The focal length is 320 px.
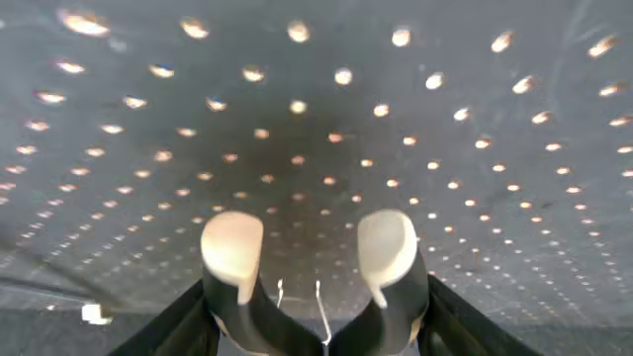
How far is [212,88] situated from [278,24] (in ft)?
0.099

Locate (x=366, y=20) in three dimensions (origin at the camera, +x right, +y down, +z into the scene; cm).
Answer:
(1.5, -4.1, 8.2)

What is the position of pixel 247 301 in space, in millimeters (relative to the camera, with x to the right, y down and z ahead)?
(-16, 32, 85)

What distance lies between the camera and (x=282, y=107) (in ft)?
0.346

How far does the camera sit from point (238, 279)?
0.081 metres

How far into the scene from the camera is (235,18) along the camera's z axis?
0.082 meters

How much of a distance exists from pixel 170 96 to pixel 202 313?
68 mm

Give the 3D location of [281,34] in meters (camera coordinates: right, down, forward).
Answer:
(-0.007, -0.039, 0.085)

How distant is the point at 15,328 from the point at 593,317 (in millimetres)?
585

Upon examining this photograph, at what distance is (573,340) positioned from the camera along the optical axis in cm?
33.7

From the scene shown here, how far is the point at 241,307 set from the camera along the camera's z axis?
0.084 m

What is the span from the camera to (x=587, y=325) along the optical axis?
345 mm

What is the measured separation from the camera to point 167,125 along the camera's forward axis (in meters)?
0.112

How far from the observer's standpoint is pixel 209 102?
10.4 centimetres

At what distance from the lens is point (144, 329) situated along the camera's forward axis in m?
0.077

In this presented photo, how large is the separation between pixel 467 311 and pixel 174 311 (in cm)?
7.5

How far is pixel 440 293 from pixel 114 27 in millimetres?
113
